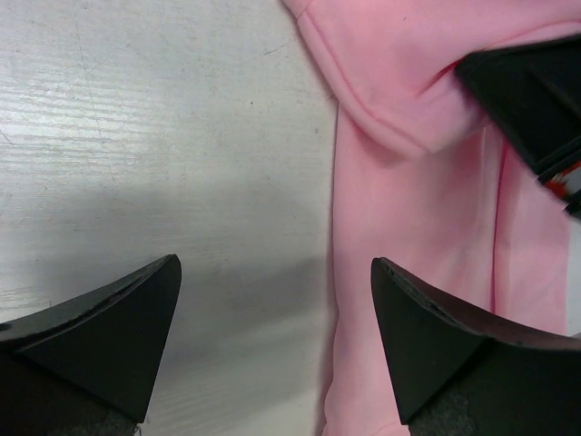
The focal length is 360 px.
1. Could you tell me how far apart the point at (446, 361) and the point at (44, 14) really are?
~16.6 centimeters
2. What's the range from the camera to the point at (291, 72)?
~17.2 centimeters
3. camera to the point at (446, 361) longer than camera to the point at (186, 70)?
Nope
